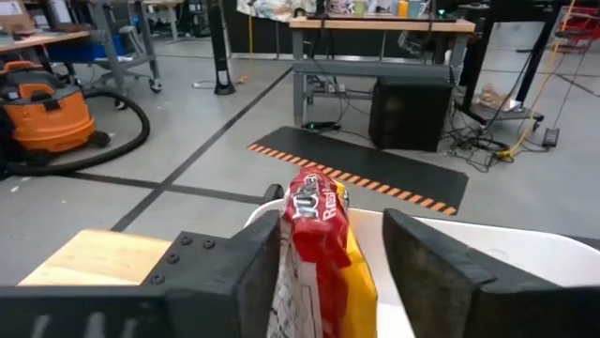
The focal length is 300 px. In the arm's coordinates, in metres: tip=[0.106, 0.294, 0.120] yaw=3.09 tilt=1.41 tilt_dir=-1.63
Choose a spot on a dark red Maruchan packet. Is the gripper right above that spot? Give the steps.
Dark red Maruchan packet: at (315, 215)
Spot straight below the gripper: (330, 225)
Gap right in the image: about -0.007 m
Gap up in the image: about -0.006 m (measured in the arm's xy plane; from this camera angle, the point appears above the landing spot)
Image right, in the arm's axes = (cos(yaw), sin(yaw)) = (cos(3.09), sin(3.09)) = (-0.999, 0.052)
Image up, in the arm's axes = (-sin(yaw), cos(yaw)) = (-0.052, -0.999)
Move = gap right * image right + gap up * image up = -0.007 * (-0.999, 0.052) + (-0.006) * (-0.052, -0.999) = (0.007, 0.006) m
New position = tip + move = (0.106, 0.294) + (0.007, 0.006) = (0.113, 0.300) m
Distance to move = sqrt(0.007^2 + 0.006^2) = 0.009 m
Lined up (within 0.02 m)? 0.009 < 0.02, so yes
